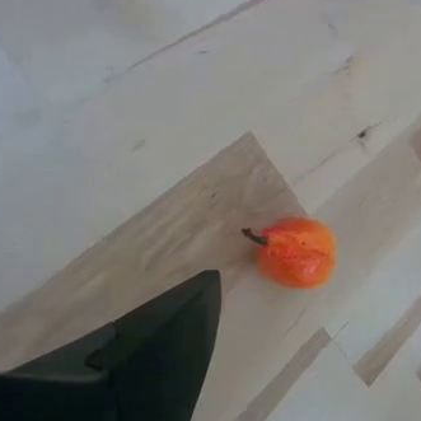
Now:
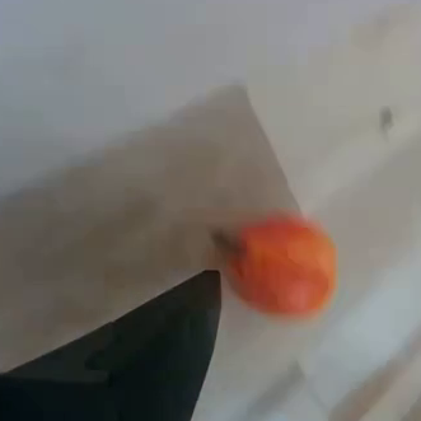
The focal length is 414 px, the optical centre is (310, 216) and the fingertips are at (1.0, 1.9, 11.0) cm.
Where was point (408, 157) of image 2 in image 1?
[386, 161]
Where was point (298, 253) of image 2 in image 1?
[304, 241]
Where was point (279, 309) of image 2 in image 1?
[297, 284]
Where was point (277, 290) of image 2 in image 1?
[294, 270]
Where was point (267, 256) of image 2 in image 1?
[283, 246]
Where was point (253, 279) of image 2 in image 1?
[275, 263]
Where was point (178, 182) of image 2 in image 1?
[216, 205]
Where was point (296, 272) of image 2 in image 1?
[306, 256]
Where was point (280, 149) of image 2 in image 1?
[284, 171]
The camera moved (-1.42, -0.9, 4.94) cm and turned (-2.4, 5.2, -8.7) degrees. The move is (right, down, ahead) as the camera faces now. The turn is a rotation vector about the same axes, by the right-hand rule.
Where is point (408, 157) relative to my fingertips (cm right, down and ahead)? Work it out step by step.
Same point in image 1: (386, 161)
Lens distortion: small
Without the rotation = (386, 161) rotated by (2.4, -5.2, 8.7) degrees = (357, 153)
Shift in x = 357 - 408 = -51 px
Pixels from centre = 357 - 310 = 47 px
Depth = (focal length * move right - pixels from centre * move ahead) / shift = (414 * (-1.42) - 47 * 4.94) / (-51) = (-587.88 - 232.18) / (-51) = -820.06 / (-51) = 16.1 cm
Right of the camera = (x - centre x) * depth / focal length = (408 - 310) * 16.1 / 414 = 3.8 cm
Down from the camera = (y - centre y) * depth / focal length = (157 - 216) * 16.1 / 414 = -2.3 cm
Offset = (right, down, depth) - fingertips = (3.8, -2.3, 16.1) - (1.0, 1.9, 11.0) = (2.8, -4.2, 5.1) cm
Between the fingers? no
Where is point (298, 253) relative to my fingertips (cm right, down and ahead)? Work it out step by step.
Same point in image 1: (304, 241)
Lens distortion: small
Without the rotation = (304, 241) rotated by (2.4, -5.2, 8.7) degrees = (264, 220)
Shift in x = 264 - 298 = -34 px
Pixels from centre = 264 - 310 = -46 px
Depth = (focal length * move right - pixels from centre * move ahead) / shift = (414 * (-1.42) - (-46) * 4.94) / (-34) = (-587.88 - (-227.24)) / (-34) = -360.64 / (-34) = 10.6 cm
Right of the camera = (x - centre x) * depth / focal length = (298 - 310) * 10.6 / 414 = -0.3 cm
Down from the camera = (y - centre y) * depth / focal length = (253 - 216) * 10.6 / 414 = 0.9 cm
Offset = (right, down, depth) - fingertips = (-0.3, 0.9, 10.6) - (1.0, 1.9, 11.0) = (-1.3, -1.0, -0.4) cm
Between the fingers? maybe
